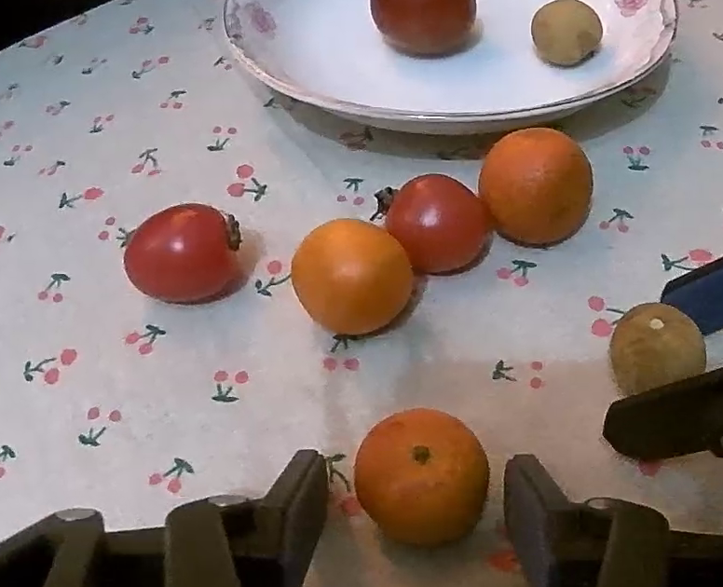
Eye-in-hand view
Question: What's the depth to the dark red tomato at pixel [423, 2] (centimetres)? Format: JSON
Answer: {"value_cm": 24.4}

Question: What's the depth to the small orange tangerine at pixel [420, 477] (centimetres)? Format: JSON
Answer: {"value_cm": 14.4}

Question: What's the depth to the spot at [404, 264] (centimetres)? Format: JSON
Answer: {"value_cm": 18.7}

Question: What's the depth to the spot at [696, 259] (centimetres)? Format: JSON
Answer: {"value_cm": 19.8}

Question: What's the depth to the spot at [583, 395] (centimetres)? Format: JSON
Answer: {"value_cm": 17.6}

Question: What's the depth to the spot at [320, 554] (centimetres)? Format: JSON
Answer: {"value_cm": 15.7}

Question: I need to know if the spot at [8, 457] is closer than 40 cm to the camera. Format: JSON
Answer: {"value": true}

